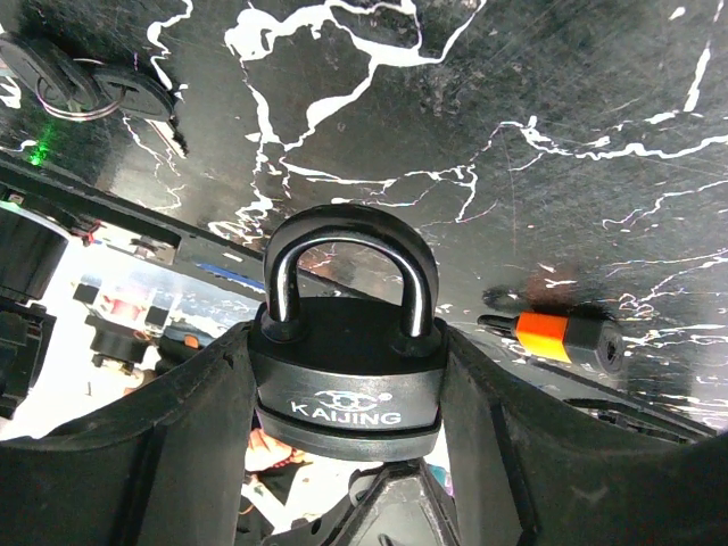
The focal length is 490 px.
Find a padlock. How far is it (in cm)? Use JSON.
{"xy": [348, 353], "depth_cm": 13.2}
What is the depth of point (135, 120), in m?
0.178
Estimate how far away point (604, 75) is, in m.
0.100
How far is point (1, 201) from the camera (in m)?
0.296
